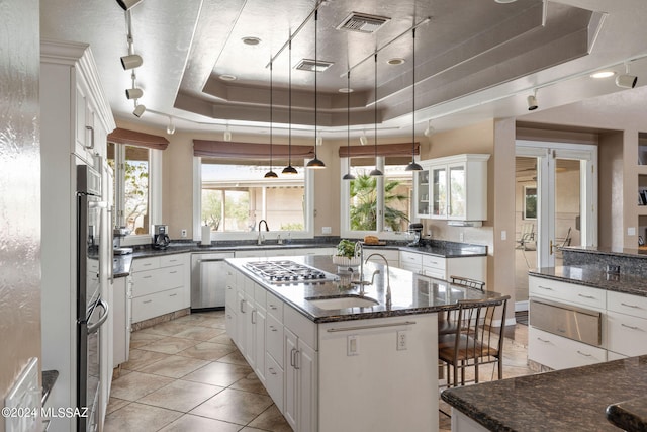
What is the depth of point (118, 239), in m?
5.19
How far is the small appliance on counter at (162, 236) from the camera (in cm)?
598.4
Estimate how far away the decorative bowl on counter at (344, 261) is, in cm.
396.3
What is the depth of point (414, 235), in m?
6.54
